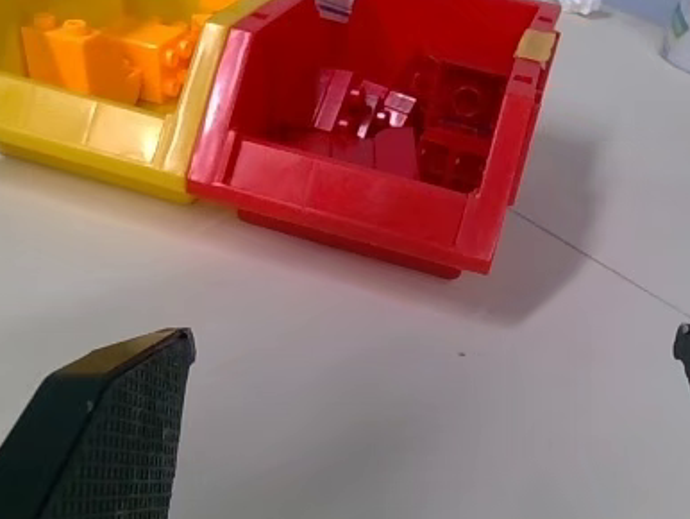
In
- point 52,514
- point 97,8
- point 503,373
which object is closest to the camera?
point 52,514

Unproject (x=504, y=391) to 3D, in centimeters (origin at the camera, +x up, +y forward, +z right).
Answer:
(-4.5, 23.9, 5.5)

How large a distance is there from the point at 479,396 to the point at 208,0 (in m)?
0.229

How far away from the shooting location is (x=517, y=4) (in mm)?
361

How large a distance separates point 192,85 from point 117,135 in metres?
0.035

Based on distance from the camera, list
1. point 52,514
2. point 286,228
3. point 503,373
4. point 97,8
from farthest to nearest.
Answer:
point 97,8
point 286,228
point 503,373
point 52,514

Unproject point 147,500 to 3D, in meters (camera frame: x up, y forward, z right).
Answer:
(-0.028, 0.081, -0.023)

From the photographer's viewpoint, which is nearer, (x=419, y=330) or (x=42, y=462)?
(x=42, y=462)

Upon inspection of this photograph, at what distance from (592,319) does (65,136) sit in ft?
0.720

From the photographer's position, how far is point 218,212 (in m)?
0.307

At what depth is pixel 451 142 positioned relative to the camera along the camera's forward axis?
0.310m

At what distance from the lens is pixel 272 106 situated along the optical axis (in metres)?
0.302

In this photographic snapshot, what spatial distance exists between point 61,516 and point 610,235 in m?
0.315

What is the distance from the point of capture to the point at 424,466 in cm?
20.6

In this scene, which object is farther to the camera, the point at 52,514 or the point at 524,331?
the point at 524,331

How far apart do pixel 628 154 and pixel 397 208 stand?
218mm

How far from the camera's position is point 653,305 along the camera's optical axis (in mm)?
292

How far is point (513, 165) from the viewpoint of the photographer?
9.96 inches

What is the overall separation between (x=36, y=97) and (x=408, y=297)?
164 millimetres

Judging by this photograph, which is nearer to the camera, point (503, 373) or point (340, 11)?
point (503, 373)

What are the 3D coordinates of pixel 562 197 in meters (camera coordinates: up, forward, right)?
(0.032, 0.362, 0.112)

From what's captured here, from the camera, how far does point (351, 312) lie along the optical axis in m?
0.264

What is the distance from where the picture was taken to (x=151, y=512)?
8.2 centimetres
